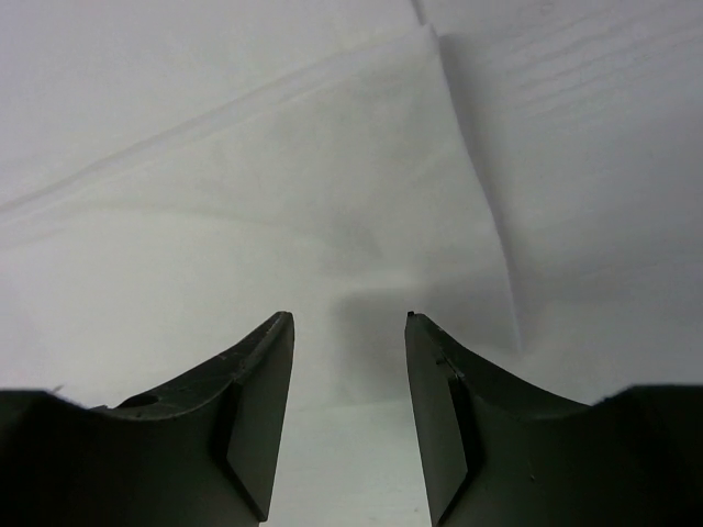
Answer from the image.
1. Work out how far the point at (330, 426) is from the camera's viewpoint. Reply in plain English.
The estimated depth of the point at (330, 426) from the camera is 7.6 in.
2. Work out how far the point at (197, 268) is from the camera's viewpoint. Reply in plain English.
The estimated depth of the point at (197, 268) from the camera is 7.2 in.
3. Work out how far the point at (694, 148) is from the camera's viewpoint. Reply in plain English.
The estimated depth of the point at (694, 148) from the camera is 5.0 in.
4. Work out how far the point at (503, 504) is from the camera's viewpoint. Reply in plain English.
The estimated depth of the point at (503, 504) from the camera is 2.4 in.
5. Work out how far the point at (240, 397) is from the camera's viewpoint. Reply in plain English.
The estimated depth of the point at (240, 397) from the camera is 3.3 in.
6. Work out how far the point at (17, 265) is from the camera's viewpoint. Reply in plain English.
The estimated depth of the point at (17, 265) from the camera is 8.1 in.
